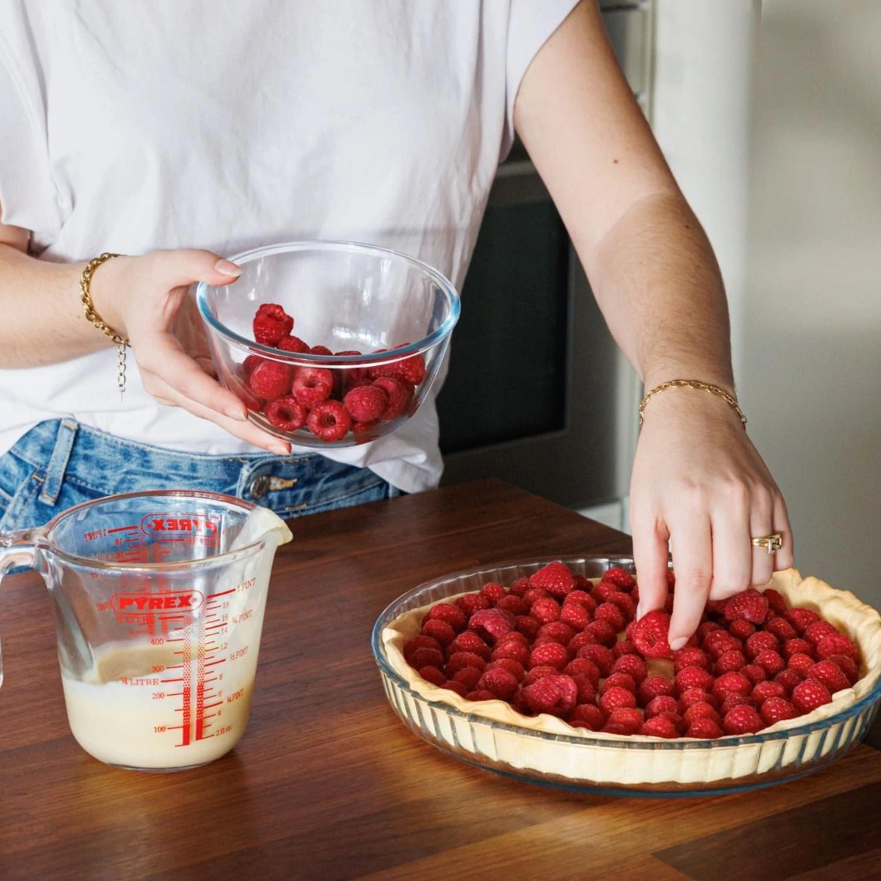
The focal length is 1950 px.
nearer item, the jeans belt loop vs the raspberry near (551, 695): The raspberry.
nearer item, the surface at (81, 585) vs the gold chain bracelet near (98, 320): The surface at (81, 585).
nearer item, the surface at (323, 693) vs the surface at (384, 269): The surface at (323, 693).
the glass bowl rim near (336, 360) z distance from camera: 0.997 m.
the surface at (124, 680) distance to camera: 0.904 m.
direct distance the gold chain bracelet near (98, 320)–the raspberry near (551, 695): 0.370 m.
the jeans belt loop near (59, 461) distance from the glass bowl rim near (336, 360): 0.330 m.
